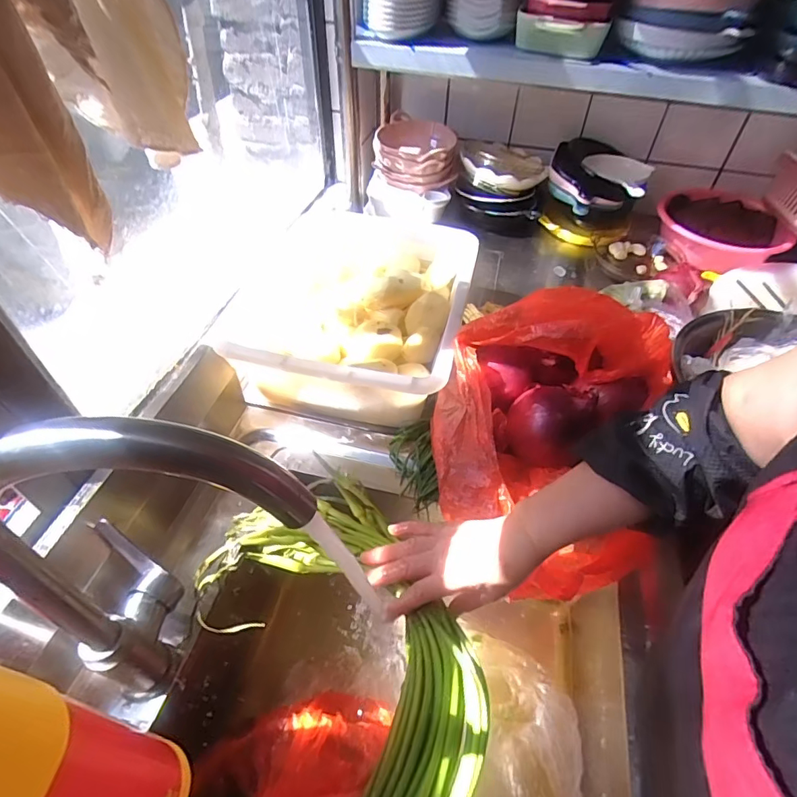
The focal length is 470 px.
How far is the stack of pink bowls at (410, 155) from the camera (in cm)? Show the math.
Opposite edges: (373, 155), (458, 155)
Real size ~ 16.3 cm
Size in pixels = 458 - 373 = 85 px
Depth = focal length * real size / size in pixels = 470 * 16.3 / 85 = 90.1 cm
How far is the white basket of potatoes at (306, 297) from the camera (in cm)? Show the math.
Opposite edges: (207, 334), (450, 377)
Real size ~ 37.6 cm
Size in pixels = sqrt((450 - 207)**2 + (377 - 334)**2) = 247 px
Depth = focal length * real size / size in pixels = 470 * 37.6 / 247 = 71.5 cm
